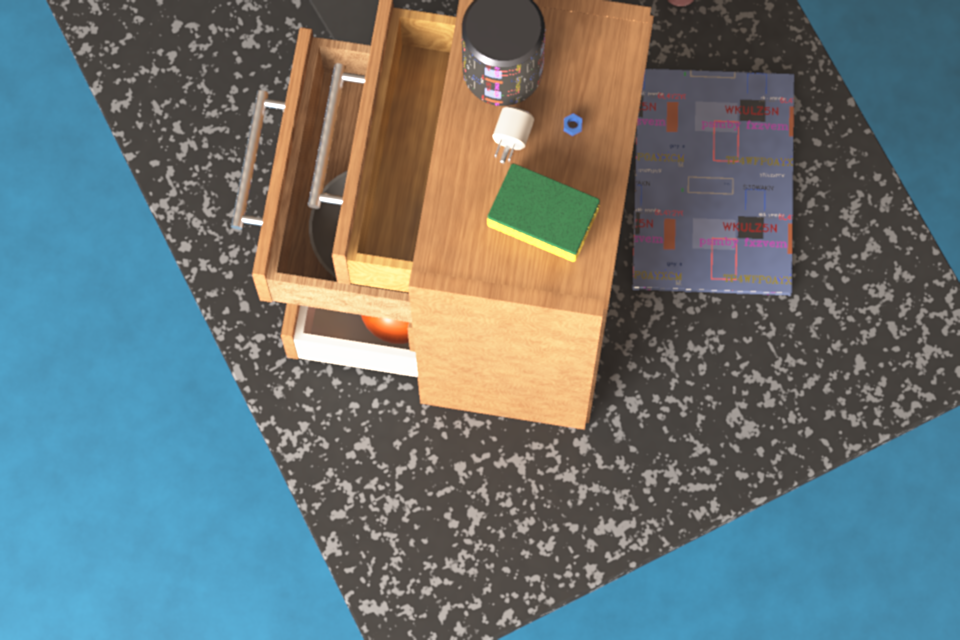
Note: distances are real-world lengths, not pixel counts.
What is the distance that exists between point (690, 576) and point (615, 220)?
119.2 centimetres

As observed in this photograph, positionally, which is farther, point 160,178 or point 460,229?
point 160,178

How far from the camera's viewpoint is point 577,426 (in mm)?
2838

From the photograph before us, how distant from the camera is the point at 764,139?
9.575ft

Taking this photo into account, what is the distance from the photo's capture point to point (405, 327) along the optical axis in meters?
2.791

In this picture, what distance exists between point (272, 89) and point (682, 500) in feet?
2.094

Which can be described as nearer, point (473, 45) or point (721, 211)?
point (473, 45)

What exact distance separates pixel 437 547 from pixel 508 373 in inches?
9.88

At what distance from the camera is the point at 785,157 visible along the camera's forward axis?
2913 millimetres

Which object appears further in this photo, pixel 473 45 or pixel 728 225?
pixel 728 225

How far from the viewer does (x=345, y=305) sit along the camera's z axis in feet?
8.556

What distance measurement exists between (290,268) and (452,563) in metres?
0.383

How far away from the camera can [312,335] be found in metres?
2.778

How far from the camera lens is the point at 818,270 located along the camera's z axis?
2.890 m

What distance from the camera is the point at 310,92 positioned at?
2610 millimetres

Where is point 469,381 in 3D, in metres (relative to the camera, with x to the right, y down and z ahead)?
(-0.011, 0.063, 2.721)

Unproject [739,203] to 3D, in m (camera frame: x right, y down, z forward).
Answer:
(0.281, -0.126, 2.900)
